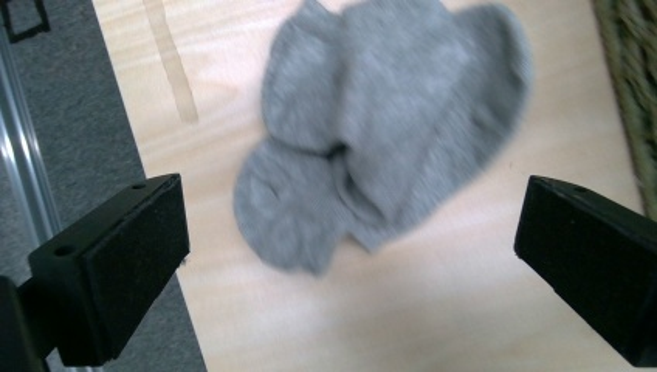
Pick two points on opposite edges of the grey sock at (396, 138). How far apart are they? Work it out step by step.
Physical span: about 11.5 cm
Edge pixels: (262, 104), (487, 162)
Span in pixels = sqrt((487 - 262)^2 + (162 - 104)^2) = 232 px
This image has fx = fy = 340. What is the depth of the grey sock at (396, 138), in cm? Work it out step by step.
Distance = focal length * physical span / span in pixels = 340 * 11.5 / 232 = 16.9 cm
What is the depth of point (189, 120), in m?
0.17
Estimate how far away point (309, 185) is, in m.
0.17
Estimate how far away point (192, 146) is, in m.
0.17
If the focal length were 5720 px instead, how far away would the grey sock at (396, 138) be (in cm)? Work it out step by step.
Distance = focal length * physical span / span in pixels = 5720 * 11.5 / 232 = 283.5 cm
